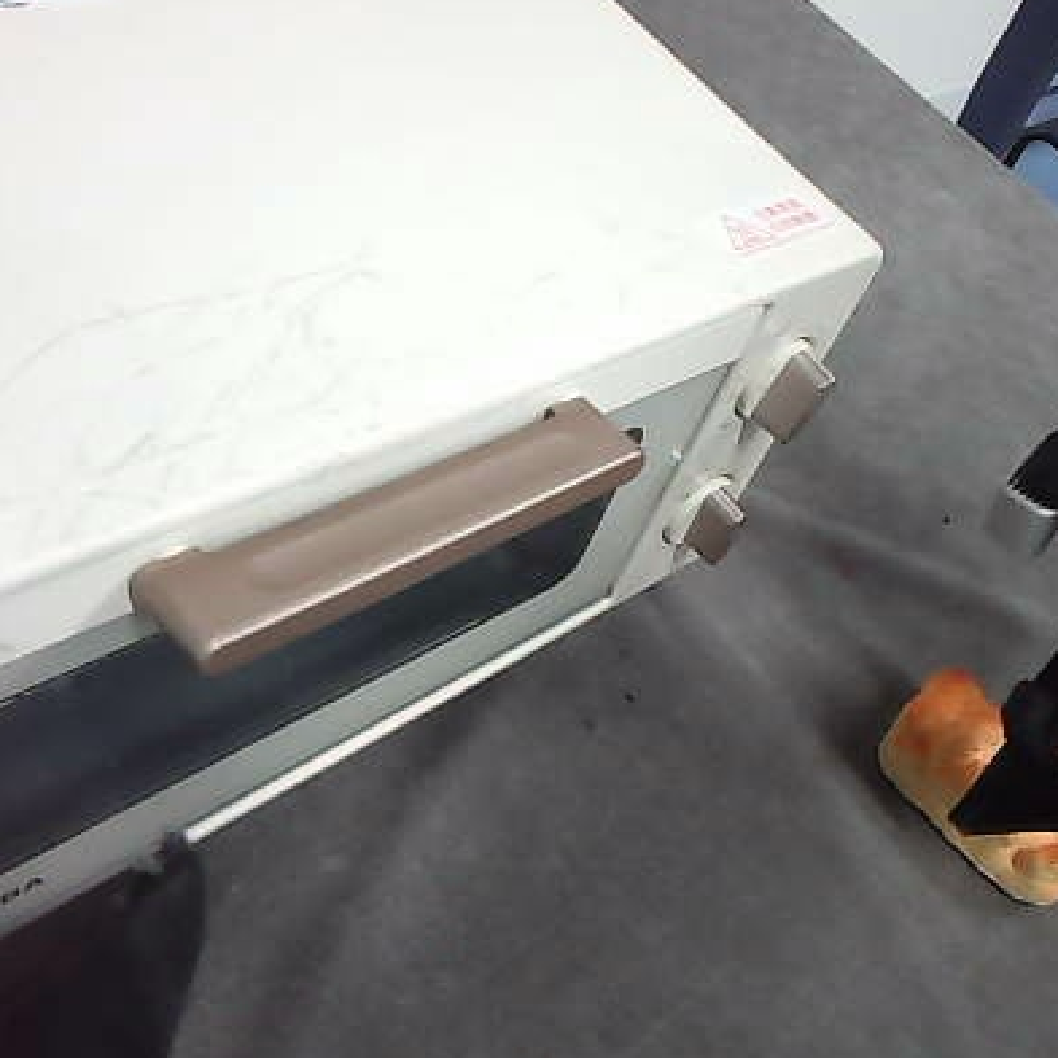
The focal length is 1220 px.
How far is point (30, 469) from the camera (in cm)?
25.1
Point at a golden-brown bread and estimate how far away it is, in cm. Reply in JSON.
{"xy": [948, 733], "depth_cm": 52.3}
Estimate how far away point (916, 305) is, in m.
0.803
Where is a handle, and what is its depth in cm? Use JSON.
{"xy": [259, 593], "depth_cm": 26.5}
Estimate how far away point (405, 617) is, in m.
0.386
